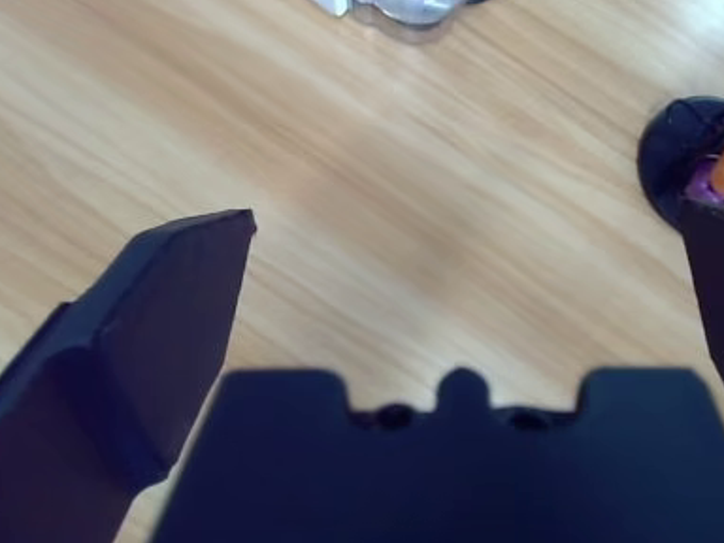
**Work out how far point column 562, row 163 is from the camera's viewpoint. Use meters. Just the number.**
0.376

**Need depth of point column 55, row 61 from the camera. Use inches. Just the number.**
15.8

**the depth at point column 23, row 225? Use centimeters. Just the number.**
38.5

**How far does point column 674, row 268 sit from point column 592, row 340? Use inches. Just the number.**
3.1

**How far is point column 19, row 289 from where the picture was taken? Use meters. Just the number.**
0.379

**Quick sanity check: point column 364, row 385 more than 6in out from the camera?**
yep

